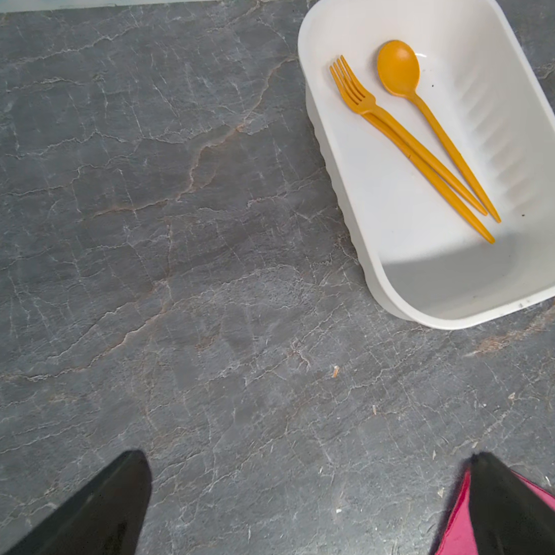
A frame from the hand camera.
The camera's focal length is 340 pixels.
1. Where should a robot be, left or right of the spoon @ (399, 73), to push it away from the side edge of the picture it's nearest?
Right.
2. Placing a thin print of this photo face down on a lightbox and looking down through the paper, which side would the spoon @ (399, 73) appear on: left or right?
Left.
